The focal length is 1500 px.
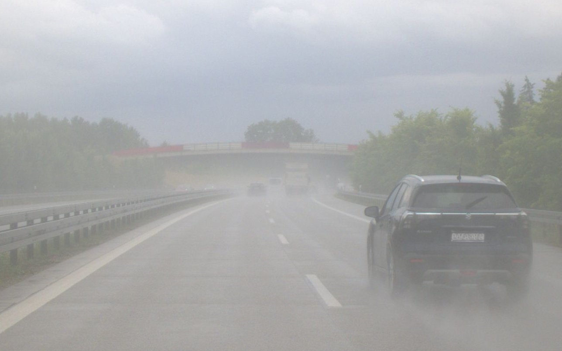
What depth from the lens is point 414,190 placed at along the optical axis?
1675 centimetres

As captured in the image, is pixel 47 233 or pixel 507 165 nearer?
pixel 507 165

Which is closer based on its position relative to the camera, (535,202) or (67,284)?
(535,202)

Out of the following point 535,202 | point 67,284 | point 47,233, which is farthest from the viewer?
point 47,233

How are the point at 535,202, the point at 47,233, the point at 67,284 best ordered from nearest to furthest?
the point at 535,202
the point at 67,284
the point at 47,233

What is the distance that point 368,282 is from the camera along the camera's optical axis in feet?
54.5

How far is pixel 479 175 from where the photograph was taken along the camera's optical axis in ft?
54.5

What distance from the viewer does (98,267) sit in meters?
24.8

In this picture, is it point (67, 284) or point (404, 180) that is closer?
point (404, 180)

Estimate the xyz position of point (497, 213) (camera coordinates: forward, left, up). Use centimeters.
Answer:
(1653, -238, -42)

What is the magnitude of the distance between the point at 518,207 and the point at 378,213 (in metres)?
1.55

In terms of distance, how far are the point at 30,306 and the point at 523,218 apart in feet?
18.9

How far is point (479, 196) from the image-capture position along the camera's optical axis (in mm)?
16619

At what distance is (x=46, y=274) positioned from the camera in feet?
76.6

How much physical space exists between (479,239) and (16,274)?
9.22m

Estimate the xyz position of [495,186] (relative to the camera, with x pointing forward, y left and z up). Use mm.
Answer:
(16877, -2416, -129)

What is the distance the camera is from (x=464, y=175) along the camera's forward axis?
651 inches

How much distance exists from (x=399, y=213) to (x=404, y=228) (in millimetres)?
197

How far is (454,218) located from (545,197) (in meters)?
1.02

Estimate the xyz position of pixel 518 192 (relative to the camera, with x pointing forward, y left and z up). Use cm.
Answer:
(1659, -263, -18)

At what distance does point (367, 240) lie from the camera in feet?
54.5

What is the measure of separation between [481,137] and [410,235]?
134 centimetres

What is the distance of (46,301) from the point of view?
18260 mm
